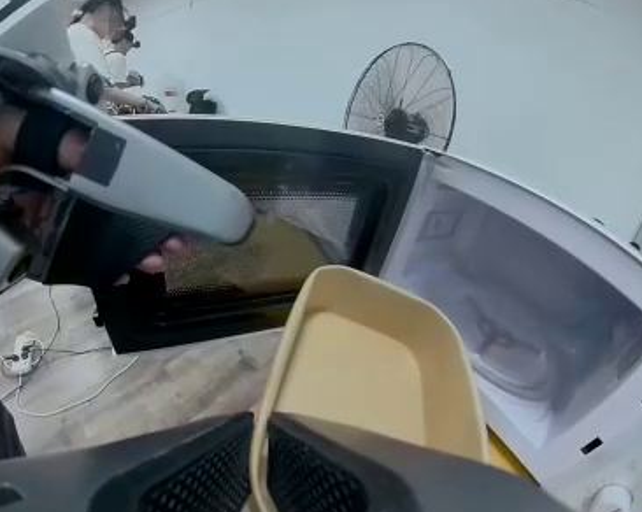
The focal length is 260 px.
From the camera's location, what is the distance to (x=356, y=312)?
0.18m

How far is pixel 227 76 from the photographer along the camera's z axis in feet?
6.97

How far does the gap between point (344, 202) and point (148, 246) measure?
0.21 meters

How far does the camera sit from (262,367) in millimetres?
1052

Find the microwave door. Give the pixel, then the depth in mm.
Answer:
(283,214), 267 mm

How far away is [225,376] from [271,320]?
84.3 centimetres

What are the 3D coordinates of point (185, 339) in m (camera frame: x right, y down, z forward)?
(-0.144, 0.090, 0.251)

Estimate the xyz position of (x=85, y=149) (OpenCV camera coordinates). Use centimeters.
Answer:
(-7.7, -3.9, 6.5)

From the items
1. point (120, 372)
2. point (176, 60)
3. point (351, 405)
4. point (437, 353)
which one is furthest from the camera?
point (176, 60)

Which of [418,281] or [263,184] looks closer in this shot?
[263,184]

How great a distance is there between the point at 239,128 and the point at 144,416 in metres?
1.04

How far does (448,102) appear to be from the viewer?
1.24 metres

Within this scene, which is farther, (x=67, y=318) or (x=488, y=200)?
(x=67, y=318)

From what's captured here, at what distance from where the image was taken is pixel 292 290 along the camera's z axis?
1.067 ft

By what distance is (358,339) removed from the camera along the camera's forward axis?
17.9 cm

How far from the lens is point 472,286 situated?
47.3 cm

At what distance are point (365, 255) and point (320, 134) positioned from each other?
17.0 centimetres

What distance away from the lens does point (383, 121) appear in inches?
52.72
